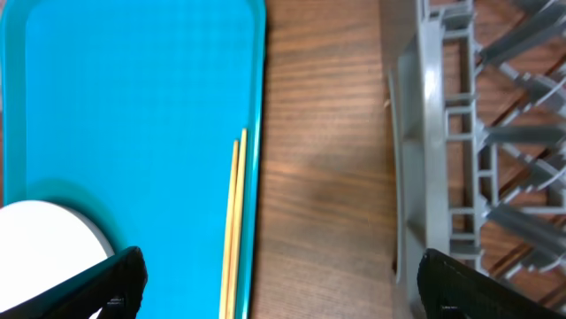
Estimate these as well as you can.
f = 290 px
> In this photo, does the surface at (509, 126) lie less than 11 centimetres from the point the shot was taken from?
no
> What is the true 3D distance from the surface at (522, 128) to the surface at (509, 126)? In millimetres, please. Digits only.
10
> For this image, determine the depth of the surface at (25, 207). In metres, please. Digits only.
0.300
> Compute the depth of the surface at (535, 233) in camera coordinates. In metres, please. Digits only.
0.187
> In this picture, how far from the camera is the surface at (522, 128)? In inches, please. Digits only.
7.3
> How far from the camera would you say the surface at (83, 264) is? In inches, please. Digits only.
12.0
